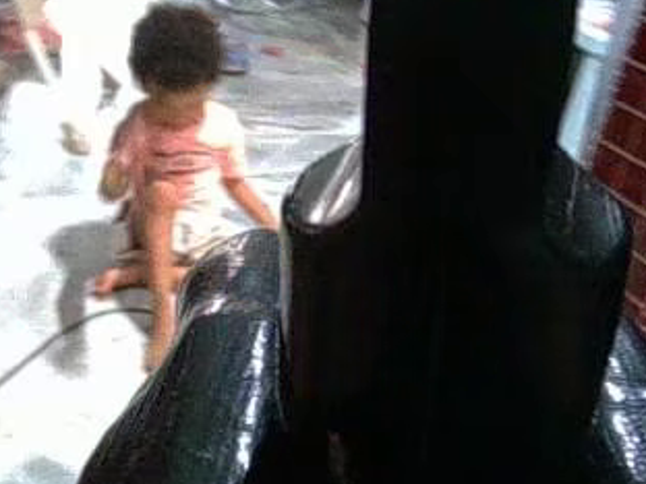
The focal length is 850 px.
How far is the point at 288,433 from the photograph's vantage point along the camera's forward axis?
0.213ft

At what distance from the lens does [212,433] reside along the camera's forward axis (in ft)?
0.20

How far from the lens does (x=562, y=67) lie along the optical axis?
0.06 meters

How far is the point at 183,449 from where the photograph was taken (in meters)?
0.06

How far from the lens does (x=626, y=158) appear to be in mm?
982

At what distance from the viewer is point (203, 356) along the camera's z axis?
6.8cm

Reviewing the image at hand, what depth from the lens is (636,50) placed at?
3.148 ft
